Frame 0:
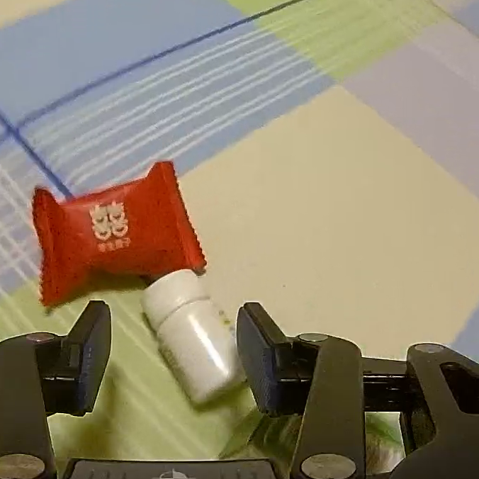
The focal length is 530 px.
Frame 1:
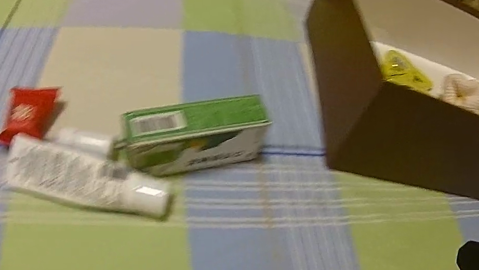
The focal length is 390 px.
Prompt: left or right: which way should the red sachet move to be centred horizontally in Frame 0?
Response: right

